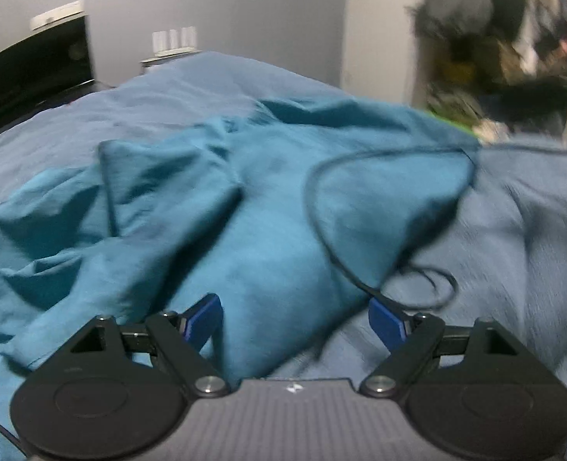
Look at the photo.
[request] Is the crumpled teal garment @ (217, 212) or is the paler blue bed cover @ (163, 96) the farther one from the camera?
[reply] paler blue bed cover
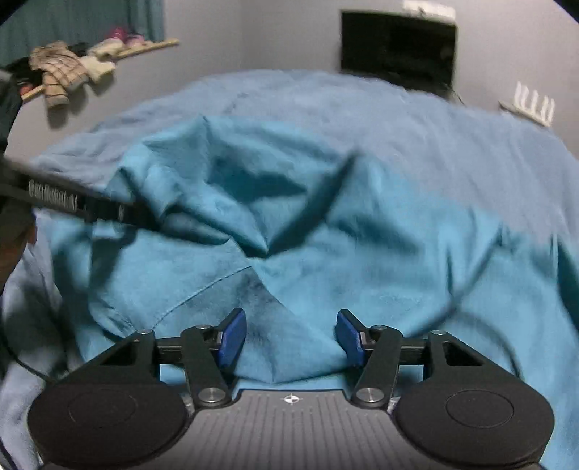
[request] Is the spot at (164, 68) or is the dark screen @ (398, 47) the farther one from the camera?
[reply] spot at (164, 68)
